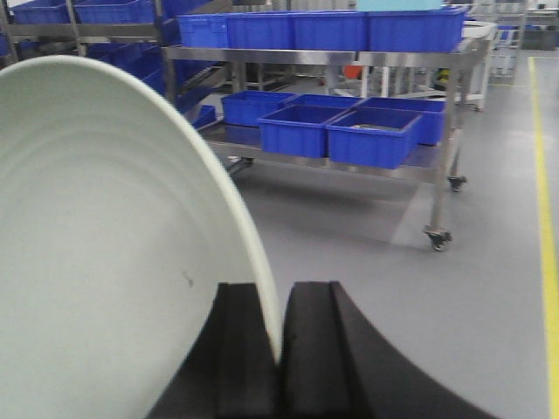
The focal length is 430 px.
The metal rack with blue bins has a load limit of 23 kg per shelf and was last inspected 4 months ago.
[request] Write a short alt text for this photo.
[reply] A pale round object held close to the camera, with blue bins on metal racks beyond a grey floor.
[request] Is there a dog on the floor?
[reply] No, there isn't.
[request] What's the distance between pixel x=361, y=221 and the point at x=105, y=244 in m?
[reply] 2.15 m
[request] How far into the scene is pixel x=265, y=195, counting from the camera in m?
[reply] 2.62 m
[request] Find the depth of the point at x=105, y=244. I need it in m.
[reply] 0.17 m
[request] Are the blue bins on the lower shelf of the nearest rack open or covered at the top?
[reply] The blue bins on the lower shelf are open at the top.
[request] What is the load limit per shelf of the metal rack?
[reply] 23 kg
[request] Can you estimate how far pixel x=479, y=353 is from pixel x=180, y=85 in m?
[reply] 2.08 m
